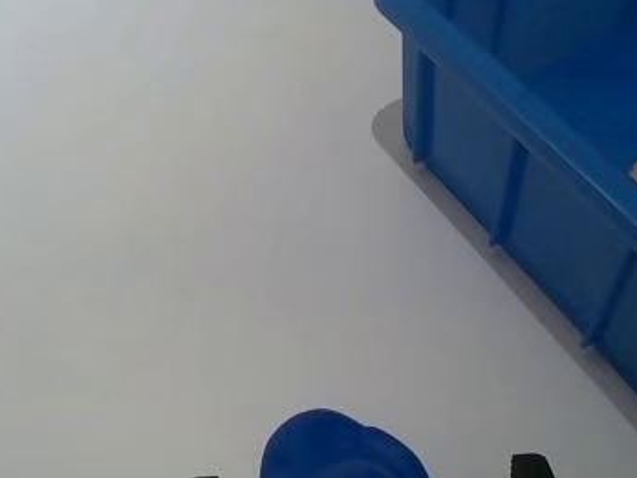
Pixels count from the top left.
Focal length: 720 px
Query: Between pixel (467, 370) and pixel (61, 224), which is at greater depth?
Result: pixel (61, 224)
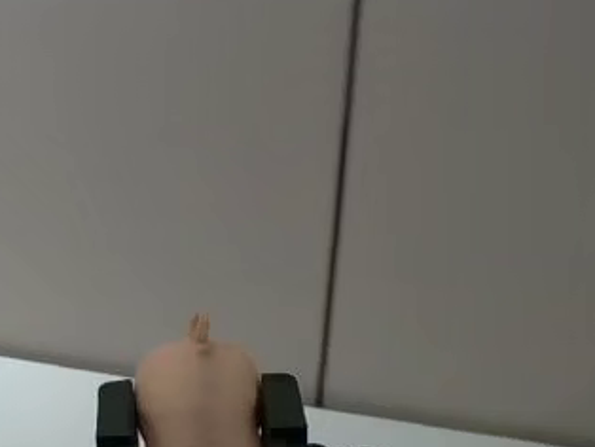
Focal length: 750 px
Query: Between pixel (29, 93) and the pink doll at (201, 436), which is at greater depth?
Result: pixel (29, 93)
